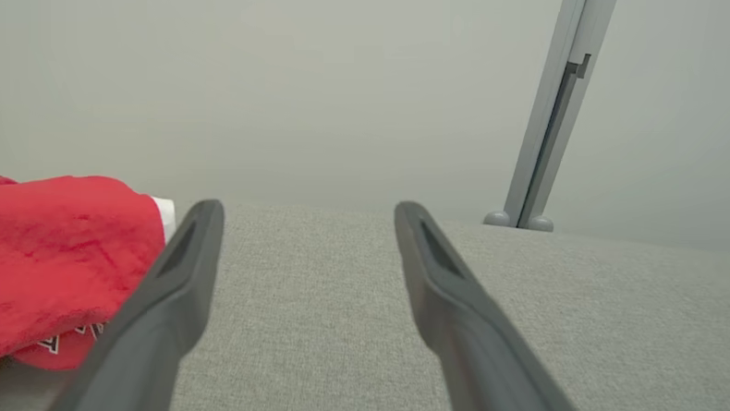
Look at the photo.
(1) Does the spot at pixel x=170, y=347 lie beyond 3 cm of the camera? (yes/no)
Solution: yes
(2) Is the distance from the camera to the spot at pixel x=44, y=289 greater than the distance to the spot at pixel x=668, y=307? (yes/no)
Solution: no
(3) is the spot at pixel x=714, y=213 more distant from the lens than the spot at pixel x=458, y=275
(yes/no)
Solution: yes
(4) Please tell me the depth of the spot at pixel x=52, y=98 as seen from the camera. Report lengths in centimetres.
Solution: 68.6 cm
